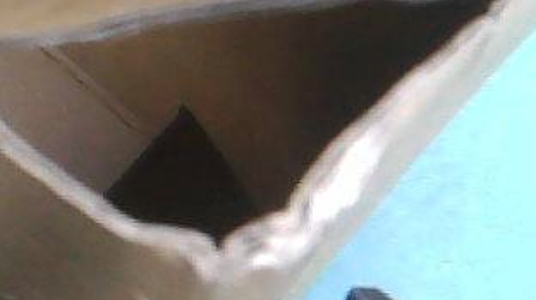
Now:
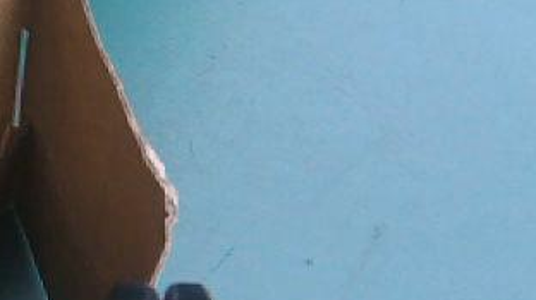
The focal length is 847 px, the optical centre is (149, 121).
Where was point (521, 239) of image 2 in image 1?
out of view
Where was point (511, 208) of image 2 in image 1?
out of view
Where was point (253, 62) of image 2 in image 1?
out of view
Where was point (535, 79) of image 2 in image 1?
out of view
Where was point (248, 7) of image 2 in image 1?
out of view
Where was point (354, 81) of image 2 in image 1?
out of view
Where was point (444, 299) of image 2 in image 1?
out of view
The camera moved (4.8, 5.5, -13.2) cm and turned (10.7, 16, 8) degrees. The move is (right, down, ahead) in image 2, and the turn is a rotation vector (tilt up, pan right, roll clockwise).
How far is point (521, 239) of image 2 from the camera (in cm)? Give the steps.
In image 1: out of view, so can't triangulate
Depth by eye ~ 40.7 cm
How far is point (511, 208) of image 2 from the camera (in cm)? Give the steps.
In image 1: out of view, so can't triangulate
Depth by eye ~ 41.4 cm
